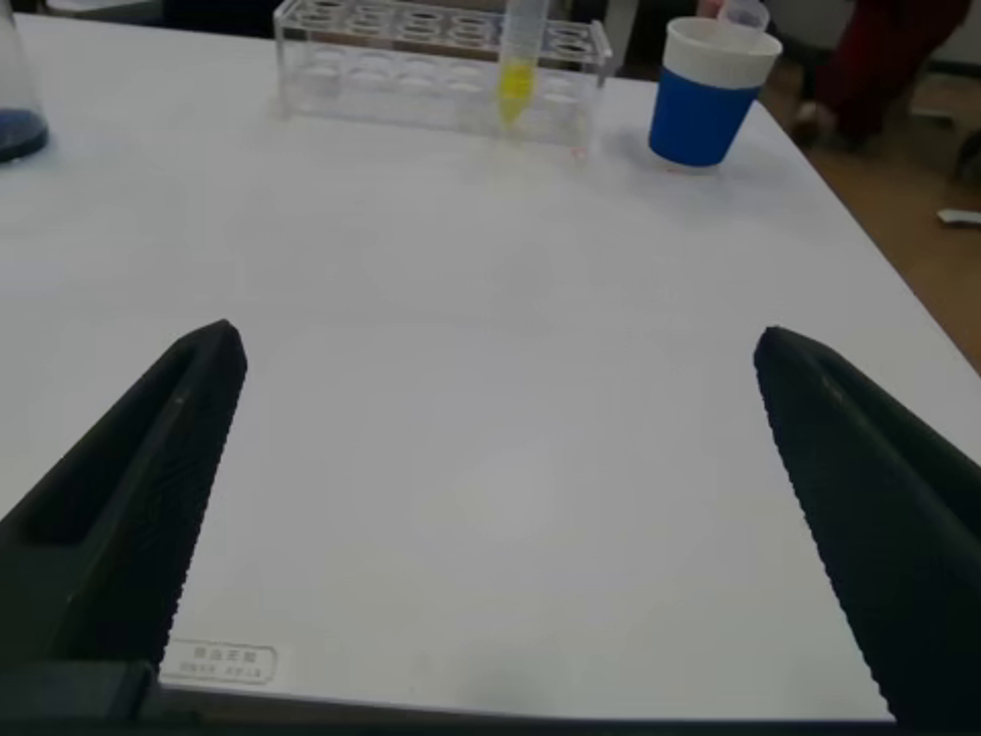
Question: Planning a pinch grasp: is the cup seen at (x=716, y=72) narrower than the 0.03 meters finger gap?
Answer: No

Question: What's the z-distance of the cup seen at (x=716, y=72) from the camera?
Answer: Approx. 17.2 inches

